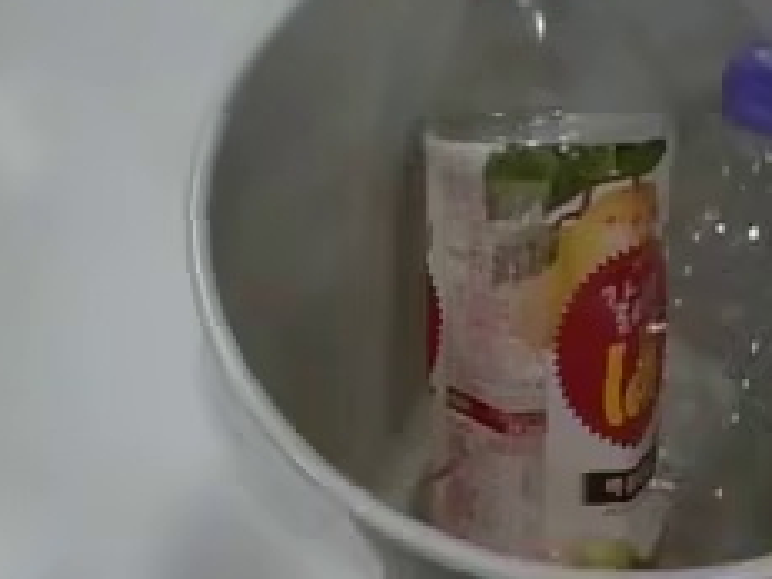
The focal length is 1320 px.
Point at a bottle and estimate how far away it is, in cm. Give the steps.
Location: (544, 151)
Edge pixels: (426, 216), (663, 218)
Apparent size = sqrt((663 - 426)**2 + (218 - 216)**2) = 237 px
True size ~ 6.2 cm
Distance from the camera = focal length * true size / apparent size = 1320 * 6.2 / 237 = 34.5 cm
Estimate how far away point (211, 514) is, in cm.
53.6
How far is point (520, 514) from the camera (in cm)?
35.7
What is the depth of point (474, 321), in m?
0.35
